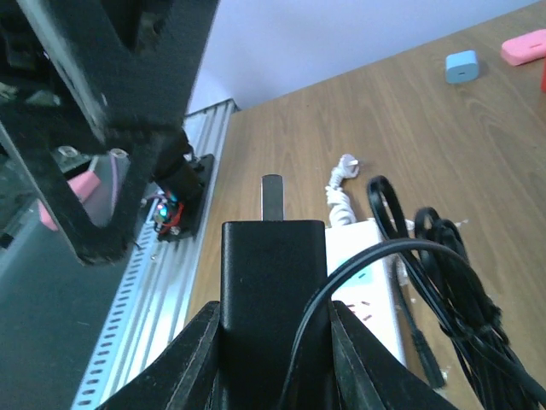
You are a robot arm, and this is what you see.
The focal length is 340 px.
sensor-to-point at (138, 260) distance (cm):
51.2
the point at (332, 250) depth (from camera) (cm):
34.8
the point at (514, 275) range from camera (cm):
29.3
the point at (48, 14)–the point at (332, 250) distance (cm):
31.7
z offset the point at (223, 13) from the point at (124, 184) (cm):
52.4
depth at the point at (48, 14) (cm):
5.8
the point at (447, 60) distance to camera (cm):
51.3
